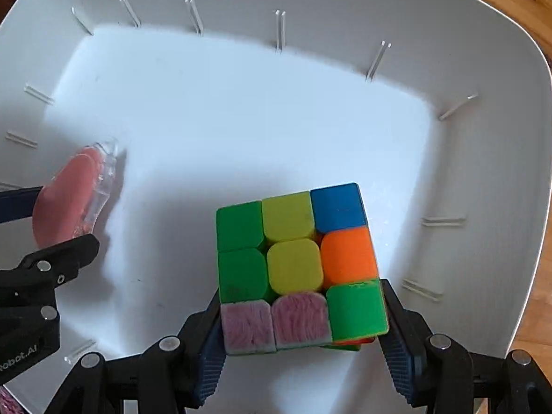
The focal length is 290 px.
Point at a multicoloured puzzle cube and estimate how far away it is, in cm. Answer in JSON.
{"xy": [297, 264], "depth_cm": 9.6}
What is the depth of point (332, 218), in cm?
9.9
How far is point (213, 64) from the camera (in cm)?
16.2
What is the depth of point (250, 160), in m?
0.159
